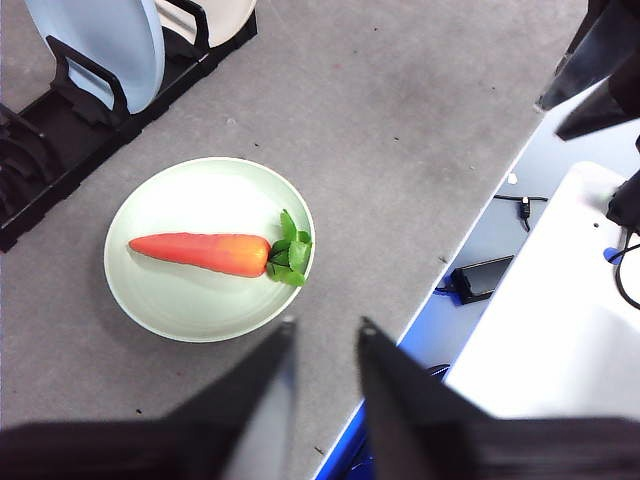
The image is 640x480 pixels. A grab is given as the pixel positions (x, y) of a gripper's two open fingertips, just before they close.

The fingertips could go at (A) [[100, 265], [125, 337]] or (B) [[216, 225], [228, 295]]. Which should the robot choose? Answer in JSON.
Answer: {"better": "B", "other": "slips"}

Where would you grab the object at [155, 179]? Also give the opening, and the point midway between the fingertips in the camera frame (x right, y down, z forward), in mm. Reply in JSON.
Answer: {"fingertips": [[213, 225], [216, 290]], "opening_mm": 72, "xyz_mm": [-113, 16, 454]}

